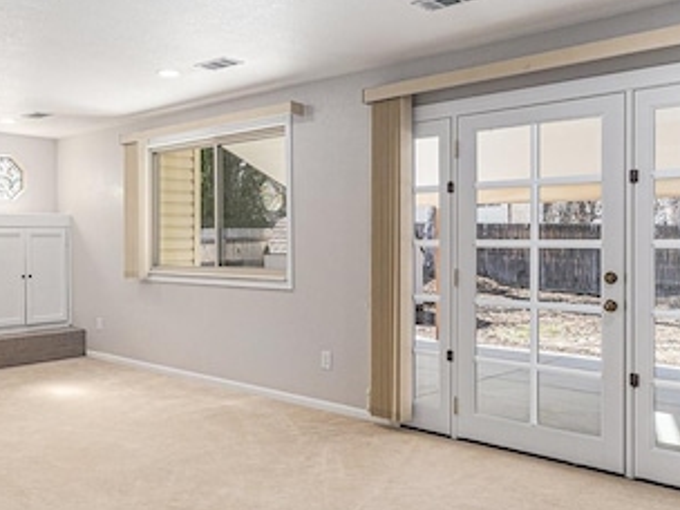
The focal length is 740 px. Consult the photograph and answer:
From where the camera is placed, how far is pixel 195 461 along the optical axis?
407 cm

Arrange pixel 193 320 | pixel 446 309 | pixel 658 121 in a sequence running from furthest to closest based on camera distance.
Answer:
pixel 193 320 > pixel 446 309 > pixel 658 121

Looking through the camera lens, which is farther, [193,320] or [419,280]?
[193,320]

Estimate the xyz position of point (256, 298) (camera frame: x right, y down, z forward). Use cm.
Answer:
(-69, 35, 589)

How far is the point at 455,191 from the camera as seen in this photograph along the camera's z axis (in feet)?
15.7

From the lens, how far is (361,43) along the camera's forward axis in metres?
4.55

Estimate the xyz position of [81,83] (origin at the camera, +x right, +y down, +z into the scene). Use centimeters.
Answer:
(-195, -129, 529)

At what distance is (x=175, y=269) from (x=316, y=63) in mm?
2499

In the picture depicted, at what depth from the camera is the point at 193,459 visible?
13.5 feet

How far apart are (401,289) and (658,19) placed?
2083 mm

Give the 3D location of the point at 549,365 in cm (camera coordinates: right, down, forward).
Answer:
(115, 63, 444)

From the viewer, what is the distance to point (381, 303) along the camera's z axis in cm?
503

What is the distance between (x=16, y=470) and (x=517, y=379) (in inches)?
114

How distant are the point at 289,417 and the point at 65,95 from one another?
3.08m

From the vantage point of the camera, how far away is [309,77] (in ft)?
17.7

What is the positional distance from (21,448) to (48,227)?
3728 mm

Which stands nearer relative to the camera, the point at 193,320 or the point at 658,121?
the point at 658,121

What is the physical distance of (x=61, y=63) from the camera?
4.70m

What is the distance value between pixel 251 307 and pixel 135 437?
5.53 ft

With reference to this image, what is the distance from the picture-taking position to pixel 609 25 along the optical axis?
419 cm

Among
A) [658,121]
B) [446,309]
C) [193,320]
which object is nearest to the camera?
[658,121]

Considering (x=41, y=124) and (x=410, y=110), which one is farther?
(x=41, y=124)

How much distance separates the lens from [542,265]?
4.43 meters
